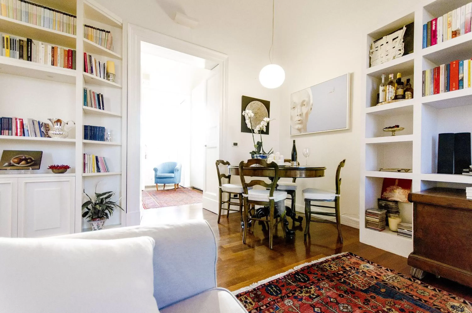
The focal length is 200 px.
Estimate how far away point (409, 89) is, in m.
2.027
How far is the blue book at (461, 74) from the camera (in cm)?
164.8
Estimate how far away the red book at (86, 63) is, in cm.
223.6
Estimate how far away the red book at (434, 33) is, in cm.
179.3
